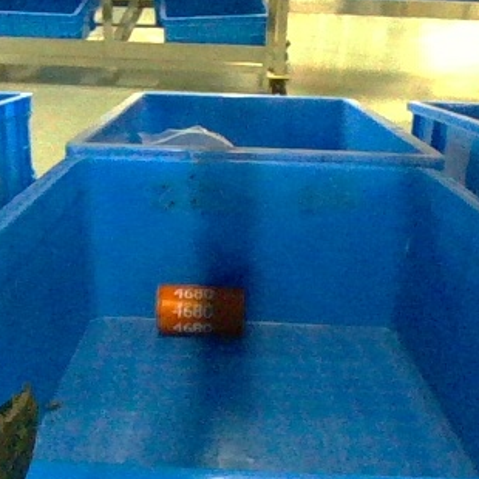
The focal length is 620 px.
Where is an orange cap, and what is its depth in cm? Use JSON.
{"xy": [200, 308], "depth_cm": 53.9}
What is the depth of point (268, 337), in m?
0.563
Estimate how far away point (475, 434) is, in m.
0.399
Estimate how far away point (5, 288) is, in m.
0.353
